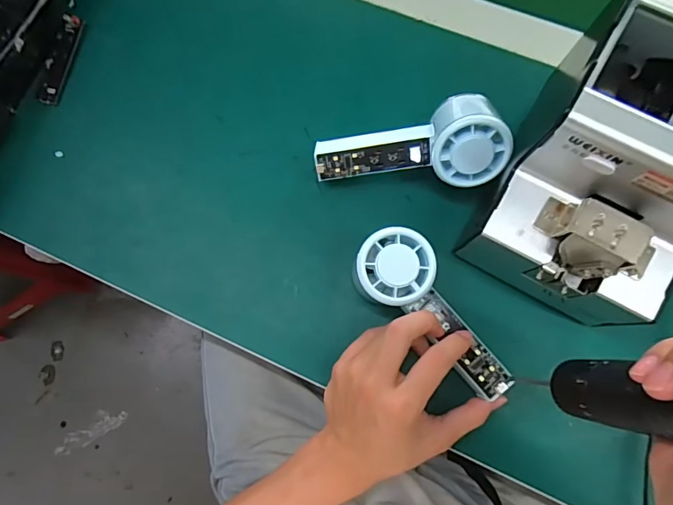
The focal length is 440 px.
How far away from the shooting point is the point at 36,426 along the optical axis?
103.3 cm

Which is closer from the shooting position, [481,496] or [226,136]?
[226,136]

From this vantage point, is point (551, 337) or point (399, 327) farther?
point (551, 337)

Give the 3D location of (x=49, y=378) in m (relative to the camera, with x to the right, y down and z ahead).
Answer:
(-0.726, 0.319, 1.047)

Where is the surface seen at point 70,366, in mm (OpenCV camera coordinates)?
(-681, 291, 1064)

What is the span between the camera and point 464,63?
43.1 centimetres

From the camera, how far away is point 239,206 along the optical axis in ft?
1.33

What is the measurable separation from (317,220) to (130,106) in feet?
0.71

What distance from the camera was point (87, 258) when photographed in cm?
38.9

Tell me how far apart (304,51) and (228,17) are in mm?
86

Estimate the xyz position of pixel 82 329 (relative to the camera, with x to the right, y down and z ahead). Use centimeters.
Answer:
(-65.2, 19.8, 107.7)

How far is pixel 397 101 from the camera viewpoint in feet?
1.41

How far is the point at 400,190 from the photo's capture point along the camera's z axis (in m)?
0.41

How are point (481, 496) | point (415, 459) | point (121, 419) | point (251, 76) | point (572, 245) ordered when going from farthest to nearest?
point (121, 419)
point (481, 496)
point (251, 76)
point (415, 459)
point (572, 245)

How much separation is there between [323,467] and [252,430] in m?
0.22

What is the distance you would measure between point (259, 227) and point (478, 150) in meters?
0.19

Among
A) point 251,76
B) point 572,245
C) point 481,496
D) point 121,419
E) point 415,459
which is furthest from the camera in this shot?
point 121,419

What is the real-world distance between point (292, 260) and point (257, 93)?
0.17m

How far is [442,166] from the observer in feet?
1.19

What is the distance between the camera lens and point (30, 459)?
1.03 m

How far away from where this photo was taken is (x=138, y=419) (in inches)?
41.19

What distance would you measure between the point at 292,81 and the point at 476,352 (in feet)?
0.97

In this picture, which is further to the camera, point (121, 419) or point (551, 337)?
point (121, 419)
